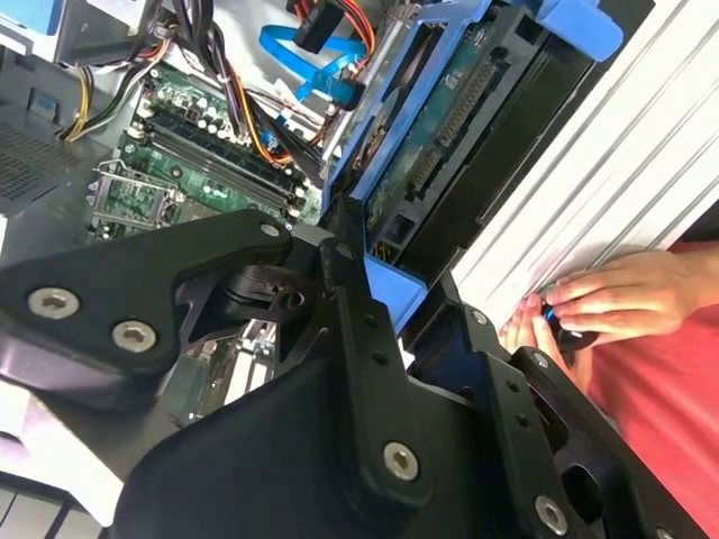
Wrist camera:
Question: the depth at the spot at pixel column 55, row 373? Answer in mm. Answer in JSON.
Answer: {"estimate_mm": 60}

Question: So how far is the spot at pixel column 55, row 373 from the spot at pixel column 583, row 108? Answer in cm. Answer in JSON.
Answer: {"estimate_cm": 46.0}

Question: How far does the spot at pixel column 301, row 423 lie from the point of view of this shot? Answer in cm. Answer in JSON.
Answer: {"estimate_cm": 7.0}

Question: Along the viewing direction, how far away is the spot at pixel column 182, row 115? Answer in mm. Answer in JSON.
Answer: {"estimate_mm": 381}

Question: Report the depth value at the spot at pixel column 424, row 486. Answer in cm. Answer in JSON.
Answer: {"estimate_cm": 6.1}

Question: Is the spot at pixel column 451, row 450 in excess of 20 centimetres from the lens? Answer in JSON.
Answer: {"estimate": false}

